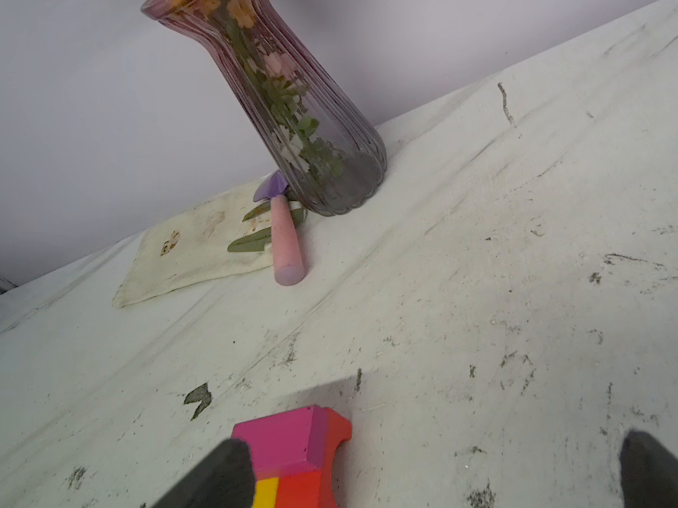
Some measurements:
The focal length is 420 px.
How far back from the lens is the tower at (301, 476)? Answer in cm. 25.7
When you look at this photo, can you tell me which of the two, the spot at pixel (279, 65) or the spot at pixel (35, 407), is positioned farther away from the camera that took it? spot at pixel (35, 407)
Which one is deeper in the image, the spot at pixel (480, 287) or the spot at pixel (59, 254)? spot at pixel (59, 254)
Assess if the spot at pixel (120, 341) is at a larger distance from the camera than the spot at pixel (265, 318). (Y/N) Y.
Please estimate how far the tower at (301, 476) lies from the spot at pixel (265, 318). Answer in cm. 16.6
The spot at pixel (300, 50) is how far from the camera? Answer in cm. 35.6
